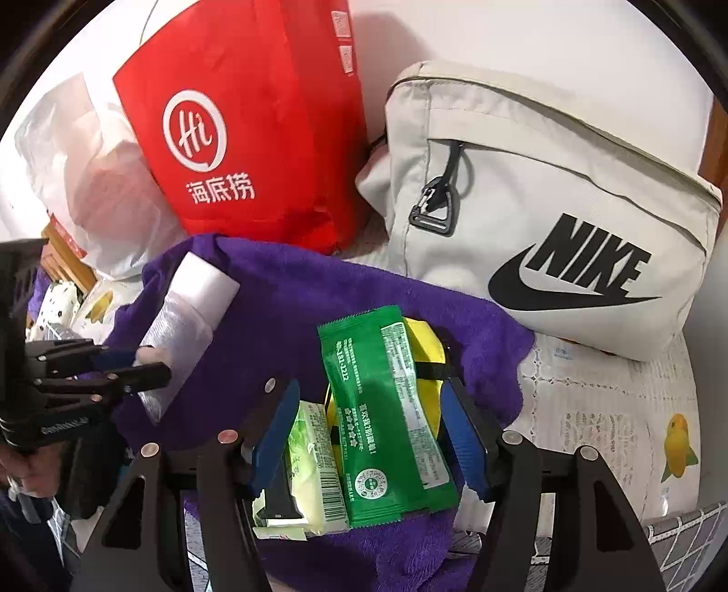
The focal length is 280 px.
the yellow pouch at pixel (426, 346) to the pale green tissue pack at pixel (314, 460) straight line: 92 millimetres
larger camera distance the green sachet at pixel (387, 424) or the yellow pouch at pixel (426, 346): The yellow pouch
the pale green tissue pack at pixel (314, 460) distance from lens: 118 millimetres
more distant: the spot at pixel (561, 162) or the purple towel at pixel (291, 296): The purple towel at pixel (291, 296)
